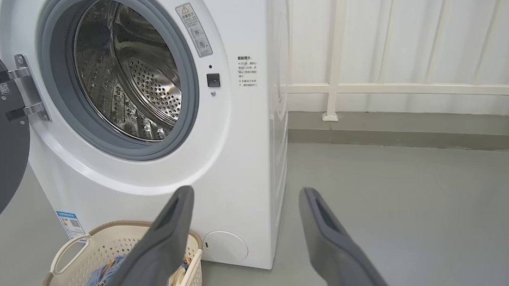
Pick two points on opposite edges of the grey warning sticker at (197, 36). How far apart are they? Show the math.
Real size ≈ 8.0 cm
Opposite edges: (182, 5), (207, 55)
Size in the image = √((207 − 182)² + (55 − 5)²) = 56 px
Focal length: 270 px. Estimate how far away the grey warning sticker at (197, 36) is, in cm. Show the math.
Distance from the camera = focal length × real size / size in the image = 270 × 8.0 / 56 = 38.6 cm
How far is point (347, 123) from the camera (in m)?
1.178
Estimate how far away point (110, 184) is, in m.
0.600
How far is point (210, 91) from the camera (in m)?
0.450
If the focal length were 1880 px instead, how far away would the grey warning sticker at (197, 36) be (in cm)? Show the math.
Distance from the camera = focal length × real size / size in the image = 1880 × 8.0 / 56 = 268.6 cm
